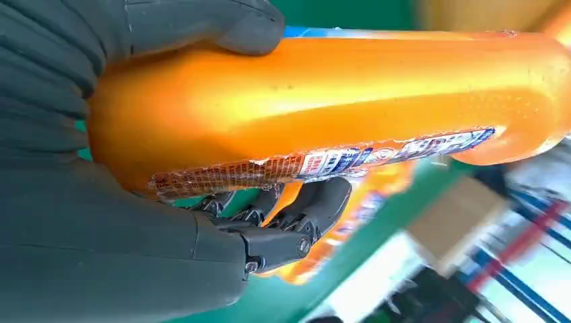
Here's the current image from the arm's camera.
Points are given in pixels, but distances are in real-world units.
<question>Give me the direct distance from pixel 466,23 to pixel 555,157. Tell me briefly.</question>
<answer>Roughly 21 in in a straight line.</answer>
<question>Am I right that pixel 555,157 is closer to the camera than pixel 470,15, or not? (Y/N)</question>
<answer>N</answer>
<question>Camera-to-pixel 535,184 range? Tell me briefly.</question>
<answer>Roughly 28 in.</answer>
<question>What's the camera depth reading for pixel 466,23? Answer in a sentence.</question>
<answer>I'd say 15 in.</answer>
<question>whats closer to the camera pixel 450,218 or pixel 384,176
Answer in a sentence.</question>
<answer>Pretty sure it's pixel 384,176.</answer>
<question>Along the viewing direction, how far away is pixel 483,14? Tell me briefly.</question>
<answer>15 in, roughly.</answer>
